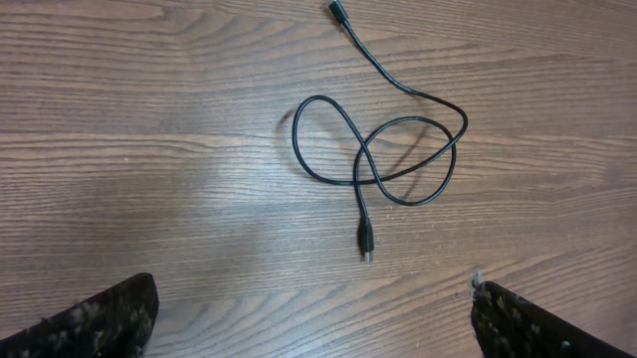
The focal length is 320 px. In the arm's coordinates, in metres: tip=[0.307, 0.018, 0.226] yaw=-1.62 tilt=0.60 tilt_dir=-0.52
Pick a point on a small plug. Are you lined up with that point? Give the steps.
Small plug: at (365, 232)
Where the gripper would land if it went straight down: (247, 227)
Gap right in the picture ≈ 0.125 m
Gap up in the picture ≈ -0.007 m
Picture right, in the arm's axes = (cos(yaw), sin(yaw)) = (cos(-1.62), sin(-1.62)) = (-0.049, -0.999)
Picture up, in the arm's axes = (-sin(yaw), cos(yaw)) = (0.999, -0.049)
Move = gap right × picture right + gap up × picture up = 0.125 × (-0.049, -0.999) + (-0.007) × (0.999, -0.049) = (-0.013, -0.125) m
Target = tip + move = (0.307, 0.018) + (-0.013, -0.125) = (0.294, -0.107) m
Distance to move = √((-0.013)² + (-0.125)²) = 0.126 m
Lined up (within 0.02 m)? 0.126 ≥ 0.02, so no
